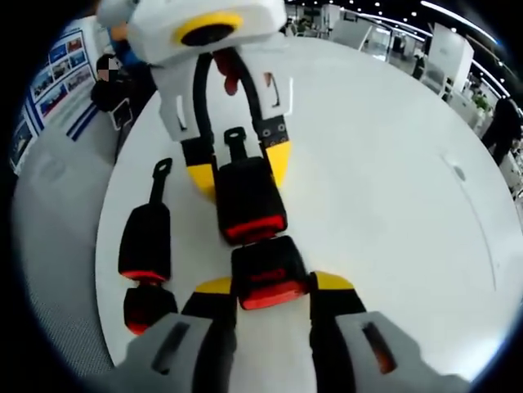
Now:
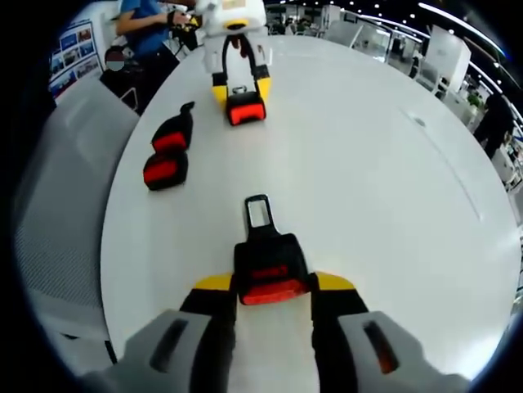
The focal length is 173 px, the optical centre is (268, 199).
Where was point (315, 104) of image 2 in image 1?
[355, 174]
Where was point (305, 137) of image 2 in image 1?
[343, 265]
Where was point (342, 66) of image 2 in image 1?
[366, 82]
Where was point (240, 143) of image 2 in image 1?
hidden
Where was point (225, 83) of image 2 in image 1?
[207, 159]
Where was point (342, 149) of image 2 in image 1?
[389, 277]
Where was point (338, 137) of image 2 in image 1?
[387, 251]
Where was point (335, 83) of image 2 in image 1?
[369, 117]
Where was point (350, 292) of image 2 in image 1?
on the gripper
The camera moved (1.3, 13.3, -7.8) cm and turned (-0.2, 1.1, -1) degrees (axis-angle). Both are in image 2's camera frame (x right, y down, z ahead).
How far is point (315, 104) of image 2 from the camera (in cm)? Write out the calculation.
Match in image 1: (355, 174)
Lens distortion: too large to triangulate
Depth by eye ≈ 25.1 cm
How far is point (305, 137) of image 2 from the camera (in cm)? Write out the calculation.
Match in image 1: (343, 265)
Lens distortion: too large to triangulate
Depth by eye ≈ 20.5 cm
